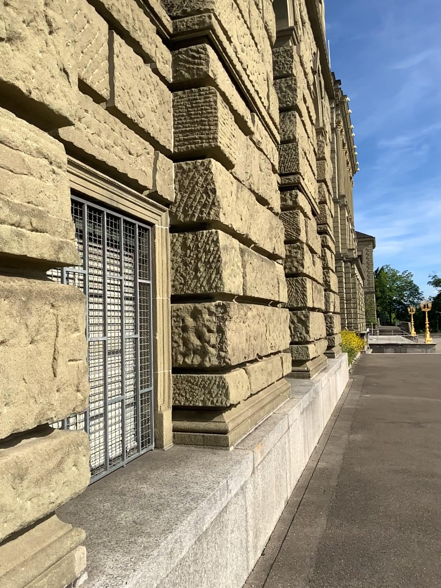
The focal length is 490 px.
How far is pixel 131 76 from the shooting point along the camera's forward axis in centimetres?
296

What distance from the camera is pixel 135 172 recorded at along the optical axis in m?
3.06

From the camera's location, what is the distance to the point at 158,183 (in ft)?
10.9

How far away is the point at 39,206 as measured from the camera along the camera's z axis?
61.1 inches

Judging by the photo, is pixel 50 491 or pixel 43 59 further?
pixel 43 59

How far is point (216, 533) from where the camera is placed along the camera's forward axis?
8.25 ft

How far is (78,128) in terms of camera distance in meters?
2.35

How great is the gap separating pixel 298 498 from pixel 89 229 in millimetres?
2886

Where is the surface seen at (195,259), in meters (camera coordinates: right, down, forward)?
(-0.17, -0.20, 3.45)

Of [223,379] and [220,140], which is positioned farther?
[220,140]

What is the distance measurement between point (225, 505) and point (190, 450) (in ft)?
1.92

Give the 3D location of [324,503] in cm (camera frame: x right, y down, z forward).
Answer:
(86, 177, 403)

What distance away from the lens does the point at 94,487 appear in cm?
250

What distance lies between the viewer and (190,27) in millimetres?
3512

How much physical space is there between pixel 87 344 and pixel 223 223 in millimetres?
1376

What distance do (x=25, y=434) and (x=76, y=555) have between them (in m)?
0.45

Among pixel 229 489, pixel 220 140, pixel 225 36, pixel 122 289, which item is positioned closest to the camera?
pixel 229 489

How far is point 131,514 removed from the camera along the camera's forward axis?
7.09ft

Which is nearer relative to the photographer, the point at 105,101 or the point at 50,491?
the point at 50,491

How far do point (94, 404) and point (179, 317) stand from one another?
915 millimetres

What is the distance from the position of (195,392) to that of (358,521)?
160 centimetres

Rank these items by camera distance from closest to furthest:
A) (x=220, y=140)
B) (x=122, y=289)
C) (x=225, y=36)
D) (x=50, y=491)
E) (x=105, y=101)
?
1. (x=50, y=491)
2. (x=105, y=101)
3. (x=122, y=289)
4. (x=220, y=140)
5. (x=225, y=36)

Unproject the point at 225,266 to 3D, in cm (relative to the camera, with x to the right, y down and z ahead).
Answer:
(4, -15, 353)
